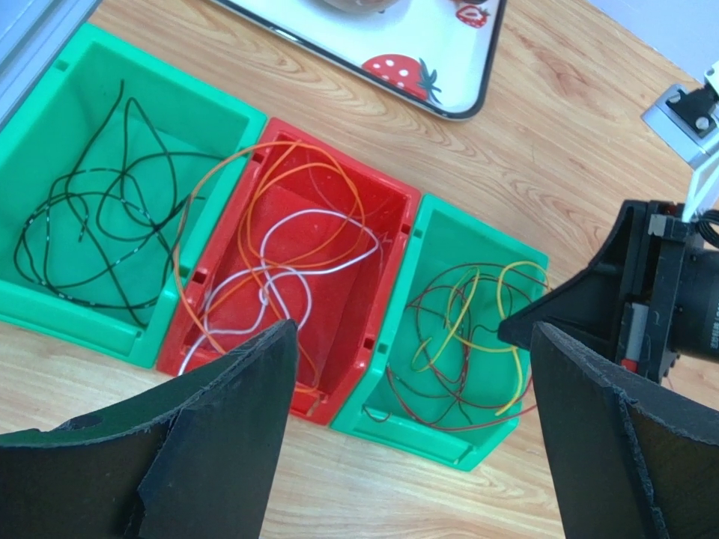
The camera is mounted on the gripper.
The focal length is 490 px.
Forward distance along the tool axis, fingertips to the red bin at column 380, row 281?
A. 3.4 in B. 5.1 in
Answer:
B
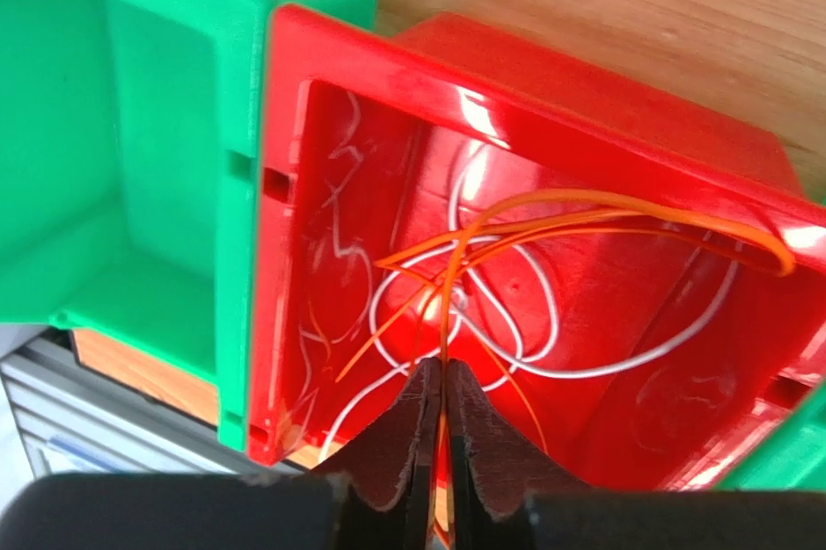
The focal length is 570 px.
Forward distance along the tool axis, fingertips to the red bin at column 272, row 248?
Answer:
0.5 in.
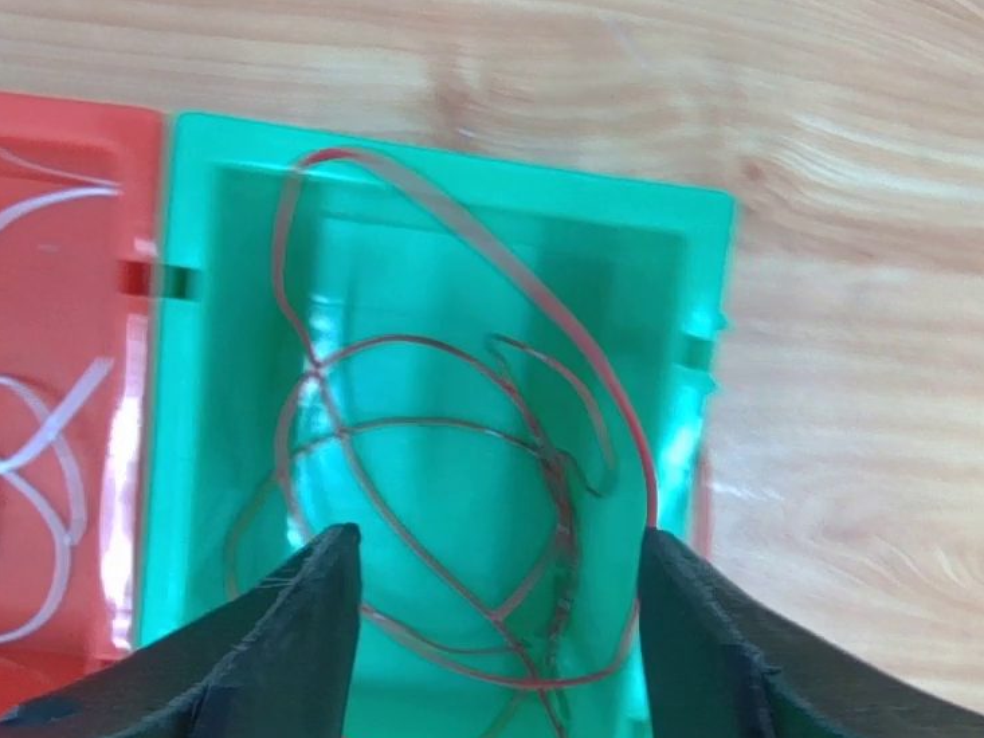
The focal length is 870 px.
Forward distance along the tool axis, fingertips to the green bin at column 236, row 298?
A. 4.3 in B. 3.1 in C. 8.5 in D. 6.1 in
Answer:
B
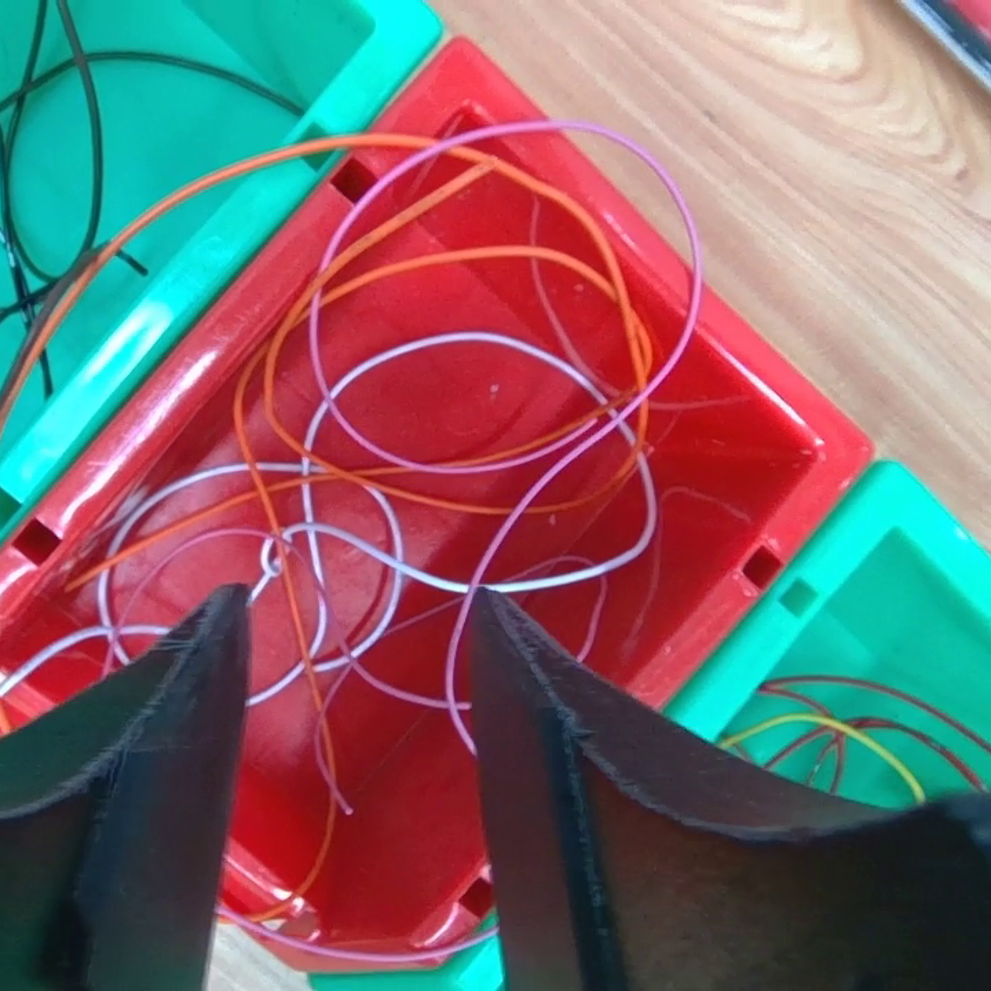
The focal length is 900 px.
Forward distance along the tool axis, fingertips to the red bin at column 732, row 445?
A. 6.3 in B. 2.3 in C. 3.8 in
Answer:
B
